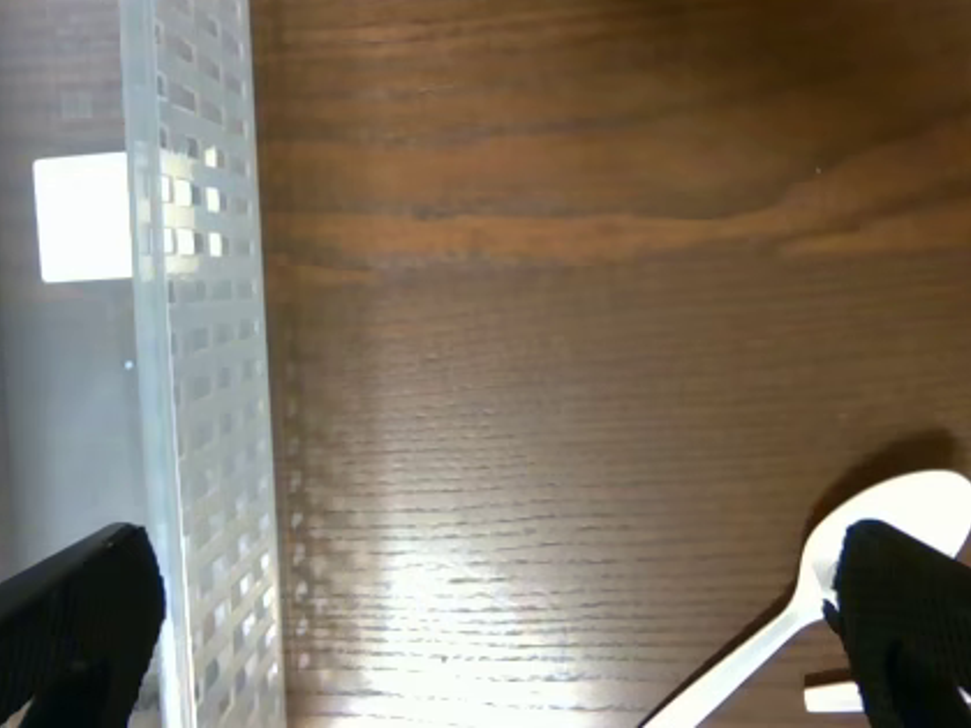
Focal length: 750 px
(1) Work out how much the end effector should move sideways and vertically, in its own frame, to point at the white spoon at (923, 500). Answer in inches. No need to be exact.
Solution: 6 to the right; 3 down
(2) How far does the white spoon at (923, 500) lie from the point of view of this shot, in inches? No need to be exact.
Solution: 9
